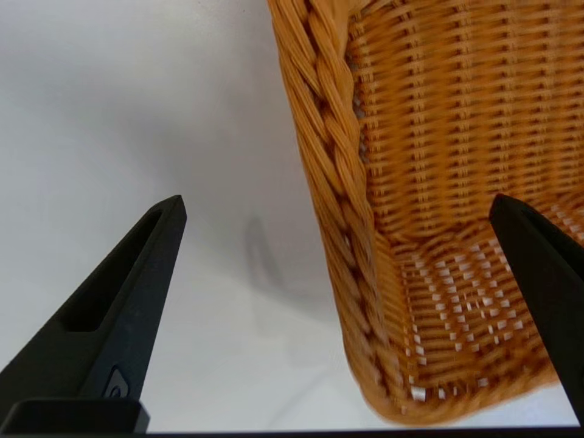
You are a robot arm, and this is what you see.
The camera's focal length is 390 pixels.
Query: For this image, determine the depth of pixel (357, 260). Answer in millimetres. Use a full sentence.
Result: The camera is separated from pixel (357, 260) by 127 millimetres.
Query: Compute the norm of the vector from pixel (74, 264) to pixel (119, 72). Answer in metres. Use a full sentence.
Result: From pixel (74, 264) to pixel (119, 72) it is 0.095 metres.
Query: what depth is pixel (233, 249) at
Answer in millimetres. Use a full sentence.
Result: The distance from the camera to pixel (233, 249) is 210 millimetres.
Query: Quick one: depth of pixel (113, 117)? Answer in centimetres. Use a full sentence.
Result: Pixel (113, 117) sits 17.5 centimetres from the camera.
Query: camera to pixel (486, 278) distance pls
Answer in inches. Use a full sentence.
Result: From the viewpoint of this photo, pixel (486, 278) is 7.6 inches away.
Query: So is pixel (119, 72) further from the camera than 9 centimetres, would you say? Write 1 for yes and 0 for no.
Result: 1
